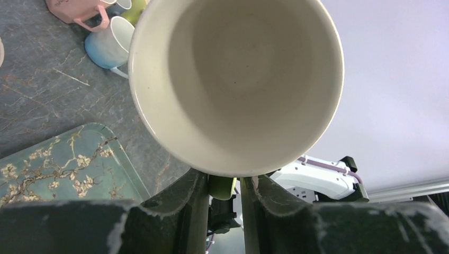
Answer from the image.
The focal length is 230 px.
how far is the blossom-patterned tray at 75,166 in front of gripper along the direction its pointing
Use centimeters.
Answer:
It's 12 centimeters.
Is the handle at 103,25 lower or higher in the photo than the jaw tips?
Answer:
In the photo, the handle at 103,25 appears higher than the jaw tips.
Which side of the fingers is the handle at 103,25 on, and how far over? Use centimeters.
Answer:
Best guess: 23 centimeters left.
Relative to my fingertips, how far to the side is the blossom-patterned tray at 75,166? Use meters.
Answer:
Close to 0.26 meters left.
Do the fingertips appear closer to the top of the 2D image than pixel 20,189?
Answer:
Yes.
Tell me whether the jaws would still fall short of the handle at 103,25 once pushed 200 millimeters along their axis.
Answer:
Yes
